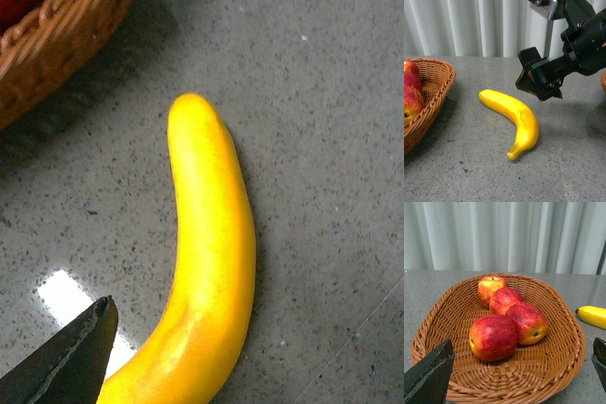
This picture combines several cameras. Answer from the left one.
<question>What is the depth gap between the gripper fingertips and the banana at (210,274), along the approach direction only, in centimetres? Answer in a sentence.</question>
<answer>Projected onto the approach axis, the distance from the fingertips to the banana at (210,274) comes to 5.3 centimetres.</answer>
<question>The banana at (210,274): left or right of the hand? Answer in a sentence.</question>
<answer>To reach the banana at (210,274), the hand has to go left.</answer>
